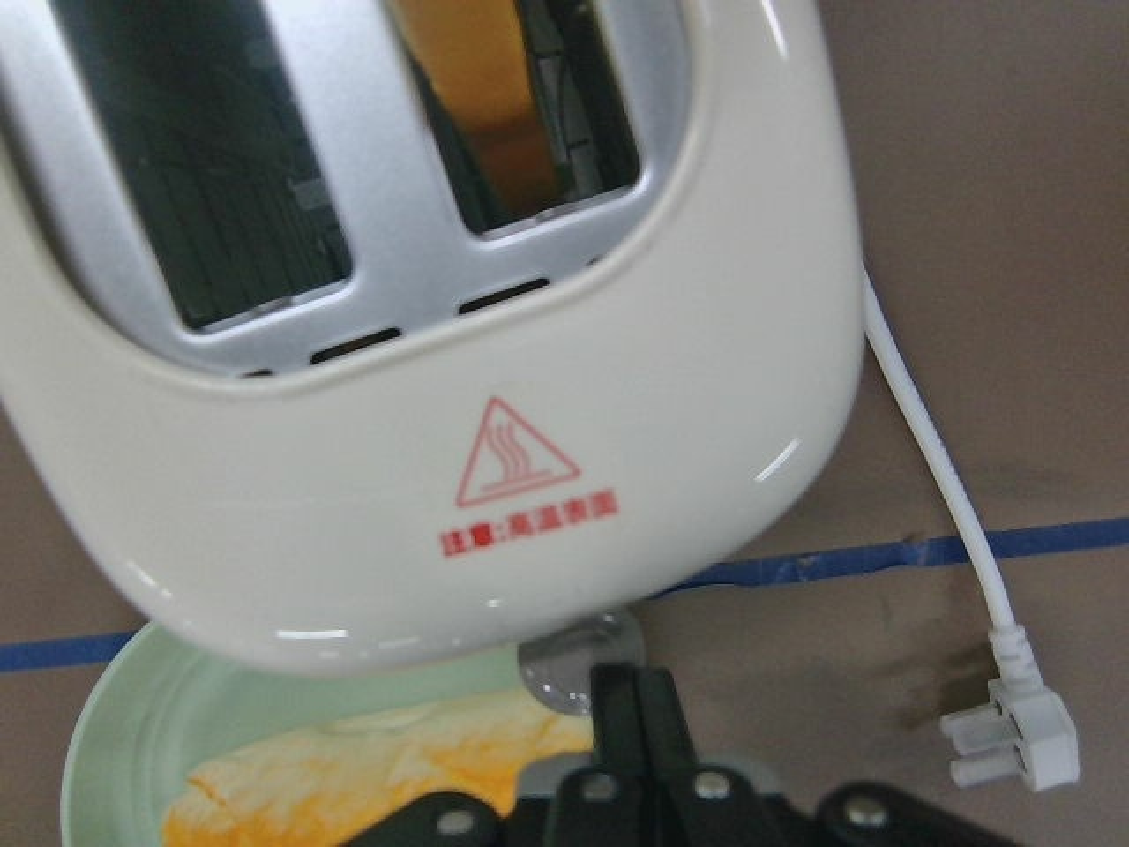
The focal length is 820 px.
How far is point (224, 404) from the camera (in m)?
0.11
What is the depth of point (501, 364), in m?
0.11
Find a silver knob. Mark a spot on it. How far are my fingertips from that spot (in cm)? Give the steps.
Where the fingertips would meet: pixel (629, 724), depth: about 16.0 cm
Silver knob: pixel (568, 671), depth: about 14.5 cm
Forward = object depth - fingertip depth = 14.5 - 16.0 = -1.5 cm
Right of the fingertips: about -1.2 cm
Down from the fingertips: about -1.5 cm
Distance = sqrt(forward^2 + right^2 + down^2) = sqrt((-1.5)^2 + (-1.2)^2 + (-1.5)^2) = 2.4 cm
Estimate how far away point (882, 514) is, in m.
0.28
